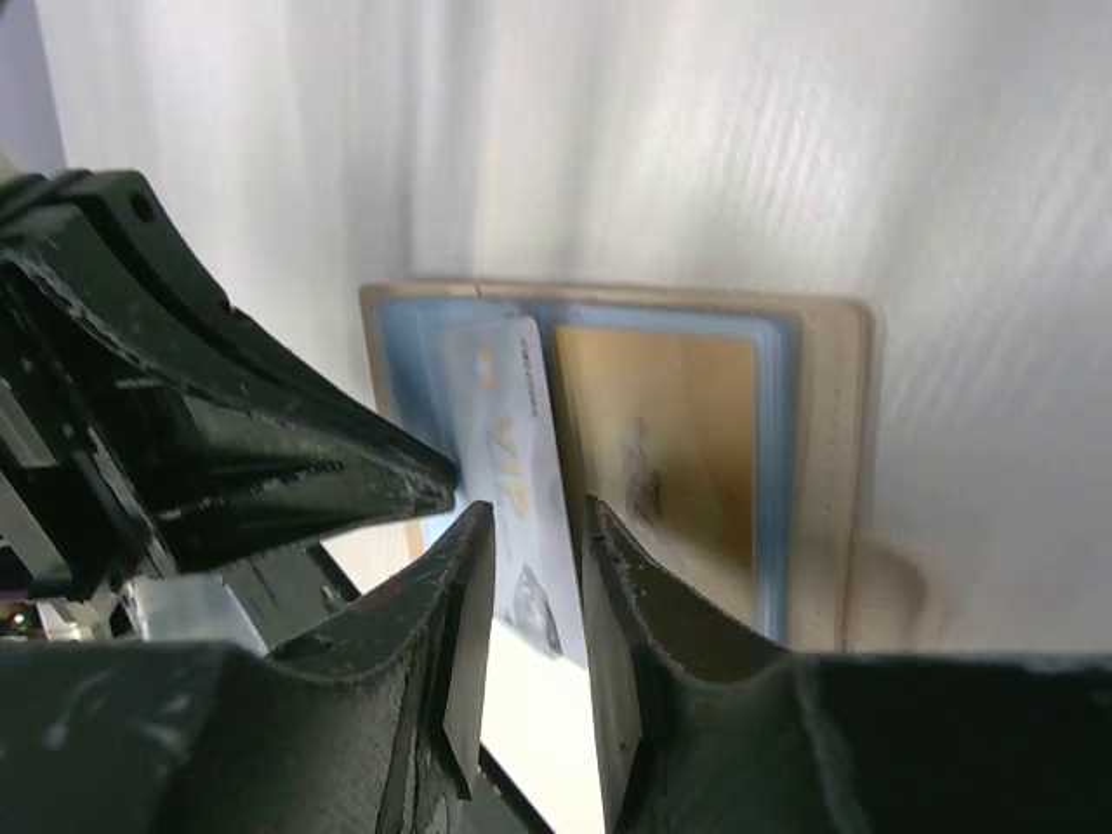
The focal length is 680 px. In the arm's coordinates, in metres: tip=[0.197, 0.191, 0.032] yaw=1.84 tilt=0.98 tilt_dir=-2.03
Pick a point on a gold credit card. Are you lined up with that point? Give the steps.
Gold credit card: pixel (654, 407)
Spot straight below the gripper: (612, 488)
Gap right in the image ≈ 0.012 m
Gap up in the image ≈ 0.023 m
Image right, in the arm's axes = (cos(yaw), sin(yaw)) = (cos(1.84), sin(1.84)) = (-0.266, 0.964)
Image up, in the arm's axes = (-sin(yaw), cos(yaw)) = (-0.964, -0.266)
Move = gap right × image right + gap up × image up = 0.012 × (-0.266, 0.964) + 0.023 × (-0.964, -0.266) = (-0.025, 0.005) m
Goal = tip + move = (0.197, 0.191) + (-0.025, 0.005) = (0.172, 0.196) m
Distance to move = √((-0.025)² + 0.005²) = 0.025 m
Lined up (within 0.02 m)? 0.025 ≥ 0.02, so no
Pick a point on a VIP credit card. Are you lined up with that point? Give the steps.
VIP credit card: pixel (504, 433)
Spot straight below the gripper: (612, 488)
Gap right in the image ≈ -0.029 m
Gap up in the image ≈ 0.008 m
Image right, in the arm's axes = (cos(yaw), sin(yaw)) = (cos(1.84), sin(1.84)) = (-0.266, 0.964)
Image up, in the arm's axes = (-sin(yaw), cos(yaw)) = (-0.964, -0.266)
Move = gap right × image right + gap up × image up = -0.029 × (-0.266, 0.964) + 0.008 × (-0.964, -0.266) = (0.000, -0.030) m
Goal = tip + move = (0.197, 0.191) + (0.000, -0.030) = (0.197, 0.161) m
Distance to move = √(0.000² + (-0.030)²) = 0.030 m
Lined up (within 0.02 m)? 0.030 ≥ 0.02, so no
